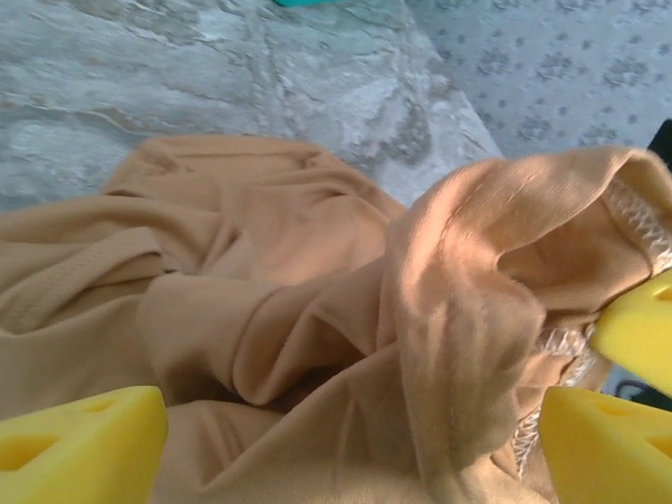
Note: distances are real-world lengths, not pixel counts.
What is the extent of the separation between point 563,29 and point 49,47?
1.931ft

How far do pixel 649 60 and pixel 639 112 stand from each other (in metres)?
0.062

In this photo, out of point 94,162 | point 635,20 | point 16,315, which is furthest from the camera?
point 635,20

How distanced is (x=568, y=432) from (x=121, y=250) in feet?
0.587

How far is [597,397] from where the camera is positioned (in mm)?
82

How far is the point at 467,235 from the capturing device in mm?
91

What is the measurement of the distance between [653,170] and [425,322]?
2.34 inches

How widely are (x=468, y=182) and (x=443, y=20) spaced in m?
0.671

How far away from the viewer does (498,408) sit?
3.46 inches

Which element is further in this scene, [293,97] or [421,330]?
[293,97]

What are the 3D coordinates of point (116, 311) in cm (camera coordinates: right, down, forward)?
(-9.2, 2.5, 18.5)

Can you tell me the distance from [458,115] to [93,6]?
0.427 m

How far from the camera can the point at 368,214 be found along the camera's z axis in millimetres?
364

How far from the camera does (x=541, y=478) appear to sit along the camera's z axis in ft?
0.406

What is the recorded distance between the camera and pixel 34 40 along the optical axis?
0.266m

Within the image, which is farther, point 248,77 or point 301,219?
point 248,77

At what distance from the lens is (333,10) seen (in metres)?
0.484

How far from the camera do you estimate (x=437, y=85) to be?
1.865 ft

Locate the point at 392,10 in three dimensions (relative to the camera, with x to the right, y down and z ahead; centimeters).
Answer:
(7.5, -32.0, 57.1)

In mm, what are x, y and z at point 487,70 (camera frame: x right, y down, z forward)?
(227, -272, 646)

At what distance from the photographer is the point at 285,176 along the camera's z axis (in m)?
0.332

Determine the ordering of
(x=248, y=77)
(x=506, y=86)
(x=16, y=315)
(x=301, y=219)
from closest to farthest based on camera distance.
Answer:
(x=16, y=315), (x=301, y=219), (x=248, y=77), (x=506, y=86)
